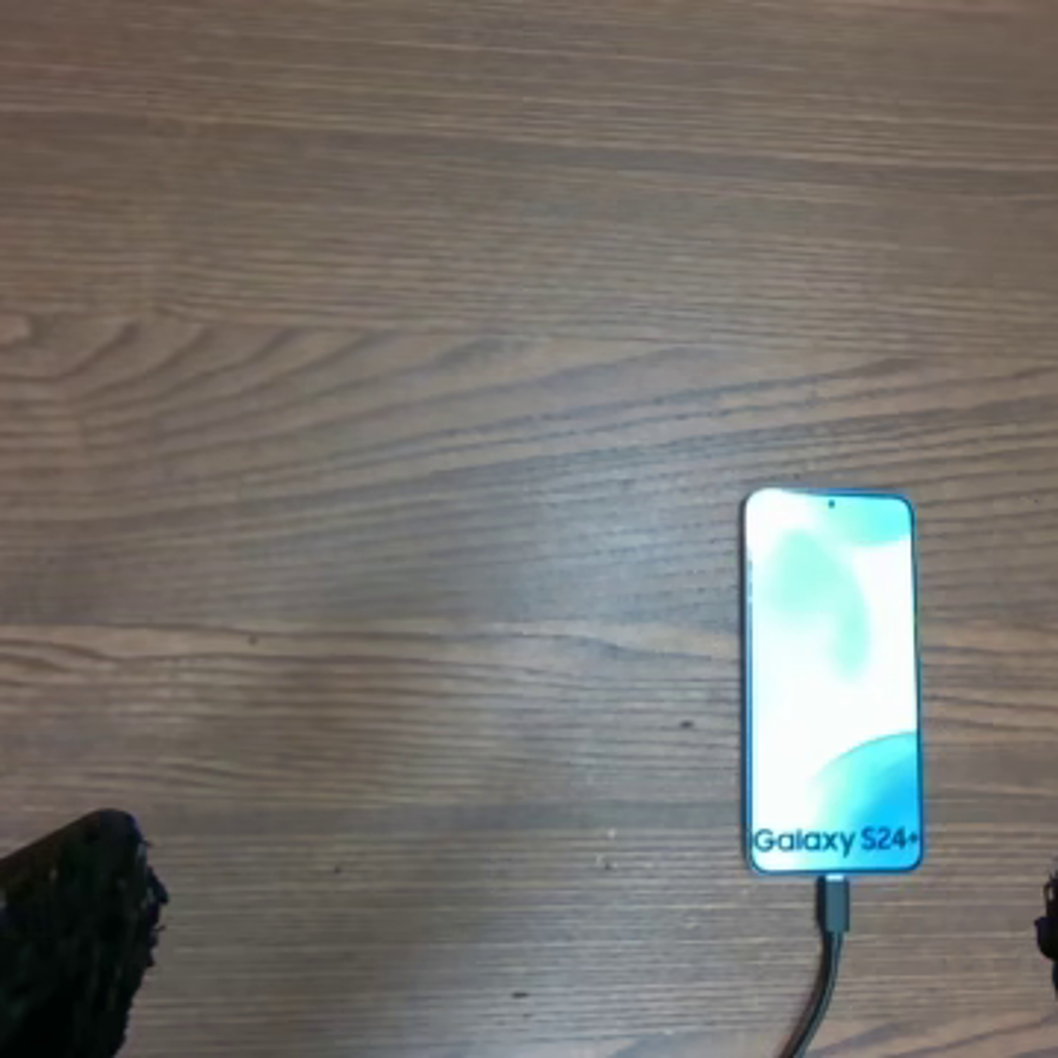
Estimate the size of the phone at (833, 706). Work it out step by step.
True size ≈ 15.8 cm
Edge pixels: (833, 492), (833, 871)
Size in the image = 871 - 492 = 379 px
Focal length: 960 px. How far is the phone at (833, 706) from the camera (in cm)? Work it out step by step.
Distance from the camera = focal length × true size / size in the image = 960 × 15.8 / 379 = 40.0 cm
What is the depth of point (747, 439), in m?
0.419
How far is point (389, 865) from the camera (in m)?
0.373
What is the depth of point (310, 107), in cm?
41.2
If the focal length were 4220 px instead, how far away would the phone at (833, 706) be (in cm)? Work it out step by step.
Distance from the camera = focal length × true size / size in the image = 4220 × 15.8 / 379 = 175.9 cm
